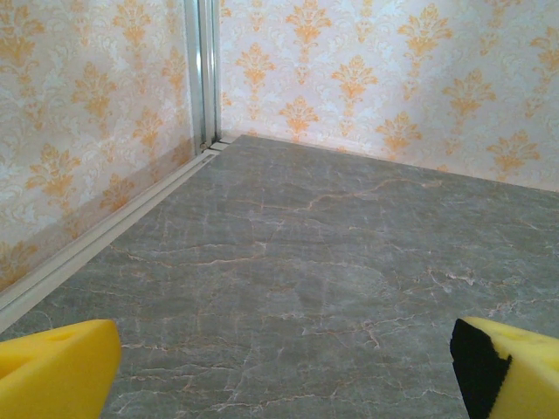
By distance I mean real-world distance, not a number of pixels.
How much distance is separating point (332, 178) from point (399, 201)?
8.4 centimetres

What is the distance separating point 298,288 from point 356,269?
5.6 centimetres

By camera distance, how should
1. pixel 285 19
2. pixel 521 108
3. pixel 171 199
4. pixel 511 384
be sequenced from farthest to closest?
pixel 285 19 > pixel 521 108 > pixel 171 199 > pixel 511 384

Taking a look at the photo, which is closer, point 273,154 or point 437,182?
point 437,182

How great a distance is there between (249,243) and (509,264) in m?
0.231

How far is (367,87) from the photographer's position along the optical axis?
1.491 ft

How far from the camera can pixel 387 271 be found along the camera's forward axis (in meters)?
0.285

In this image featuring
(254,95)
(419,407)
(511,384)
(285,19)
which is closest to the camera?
(511,384)

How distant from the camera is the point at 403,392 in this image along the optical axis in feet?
0.652

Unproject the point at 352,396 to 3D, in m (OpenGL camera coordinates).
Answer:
(0.044, -0.107, -0.195)

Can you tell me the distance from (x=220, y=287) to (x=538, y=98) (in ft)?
1.371

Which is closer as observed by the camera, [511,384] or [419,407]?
[511,384]

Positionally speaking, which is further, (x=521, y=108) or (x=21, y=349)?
(x=521, y=108)

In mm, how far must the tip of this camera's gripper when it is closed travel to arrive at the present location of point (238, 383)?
125

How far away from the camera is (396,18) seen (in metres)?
0.407

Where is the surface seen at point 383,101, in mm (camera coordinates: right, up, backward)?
(144, 145, -456)

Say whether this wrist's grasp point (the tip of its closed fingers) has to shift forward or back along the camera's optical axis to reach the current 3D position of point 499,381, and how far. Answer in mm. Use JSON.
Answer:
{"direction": "back", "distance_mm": 21}

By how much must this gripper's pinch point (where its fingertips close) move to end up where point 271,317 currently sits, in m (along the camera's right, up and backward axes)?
(-0.004, -0.040, -0.146)

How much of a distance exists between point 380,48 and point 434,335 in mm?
349

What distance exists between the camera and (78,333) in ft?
0.269

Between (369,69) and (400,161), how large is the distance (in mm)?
132

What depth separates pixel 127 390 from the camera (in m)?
0.191

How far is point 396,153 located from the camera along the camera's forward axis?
480 mm

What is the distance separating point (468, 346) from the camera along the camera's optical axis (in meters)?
0.084

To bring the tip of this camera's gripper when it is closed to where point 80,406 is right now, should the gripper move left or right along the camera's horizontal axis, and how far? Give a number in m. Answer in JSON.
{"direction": "left", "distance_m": 0.047}

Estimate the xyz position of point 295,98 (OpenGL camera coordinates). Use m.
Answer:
(0.029, 0.162, -0.494)

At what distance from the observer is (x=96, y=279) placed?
0.259 metres
